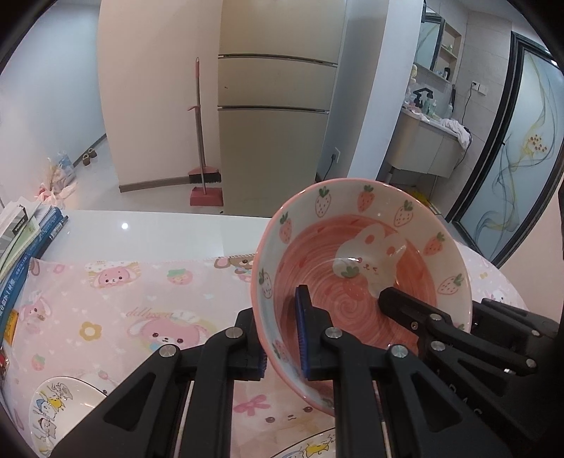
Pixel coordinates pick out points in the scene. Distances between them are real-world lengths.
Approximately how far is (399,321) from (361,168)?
132.6 centimetres

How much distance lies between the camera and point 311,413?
0.454 ft

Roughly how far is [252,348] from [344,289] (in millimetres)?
90

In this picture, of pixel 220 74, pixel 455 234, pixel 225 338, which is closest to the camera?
pixel 225 338

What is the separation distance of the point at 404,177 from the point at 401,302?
222.5 centimetres

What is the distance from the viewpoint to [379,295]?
131mm

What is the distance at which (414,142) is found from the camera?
44.42 inches

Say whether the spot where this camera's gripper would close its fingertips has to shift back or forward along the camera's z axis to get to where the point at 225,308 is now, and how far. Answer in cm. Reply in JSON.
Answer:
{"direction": "forward", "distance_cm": 7.6}

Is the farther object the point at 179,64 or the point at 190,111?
the point at 190,111

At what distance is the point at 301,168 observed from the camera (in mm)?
1109

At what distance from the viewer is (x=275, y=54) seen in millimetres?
663

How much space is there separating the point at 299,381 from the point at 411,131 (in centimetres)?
147.2

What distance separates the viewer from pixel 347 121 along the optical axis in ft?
3.866

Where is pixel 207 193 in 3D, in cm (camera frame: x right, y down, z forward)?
(-48.6, -27.8, 136.5)

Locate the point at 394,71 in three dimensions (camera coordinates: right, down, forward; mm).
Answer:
(610, -879, 793)

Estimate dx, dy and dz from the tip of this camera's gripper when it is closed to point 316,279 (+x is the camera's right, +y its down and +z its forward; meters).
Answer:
(0.024, -0.005, 0.011)

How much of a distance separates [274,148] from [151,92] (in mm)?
935

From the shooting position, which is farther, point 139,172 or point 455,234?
point 455,234

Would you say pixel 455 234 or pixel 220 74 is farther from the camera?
pixel 455 234

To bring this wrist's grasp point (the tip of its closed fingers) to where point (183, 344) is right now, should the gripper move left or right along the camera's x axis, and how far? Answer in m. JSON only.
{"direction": "left", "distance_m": 0.092}

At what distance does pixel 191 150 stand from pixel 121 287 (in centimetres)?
138.3

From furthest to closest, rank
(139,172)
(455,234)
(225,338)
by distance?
(455,234) → (139,172) → (225,338)

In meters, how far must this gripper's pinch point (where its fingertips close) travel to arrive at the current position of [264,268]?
0.042

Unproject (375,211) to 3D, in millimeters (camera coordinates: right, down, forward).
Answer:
(63, -16, 135)

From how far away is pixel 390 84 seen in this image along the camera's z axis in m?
0.852

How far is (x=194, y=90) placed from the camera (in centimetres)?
104.8

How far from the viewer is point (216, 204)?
1.384 metres
